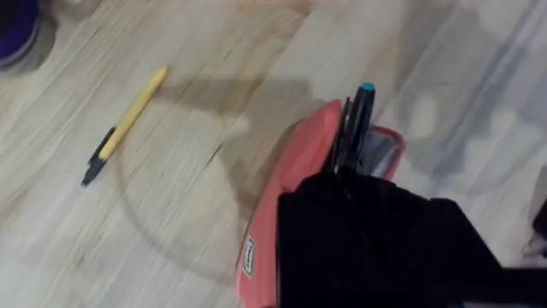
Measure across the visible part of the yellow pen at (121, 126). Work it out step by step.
True size ≈ 14.7 cm
Endpoints: (81, 183), (164, 67)
Apparent size = √((164 − 81)² + (183 − 67)²) = 143 px
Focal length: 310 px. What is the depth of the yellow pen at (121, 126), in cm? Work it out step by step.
Distance from the camera = focal length × true size / apparent size = 310 × 14.7 / 143 = 31.9 cm
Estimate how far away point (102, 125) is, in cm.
32.6
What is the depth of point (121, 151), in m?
0.329
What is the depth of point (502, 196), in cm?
38.9
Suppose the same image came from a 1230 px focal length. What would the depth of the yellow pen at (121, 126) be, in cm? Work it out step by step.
Distance from the camera = focal length × true size / apparent size = 1230 × 14.7 / 143 = 126.4 cm
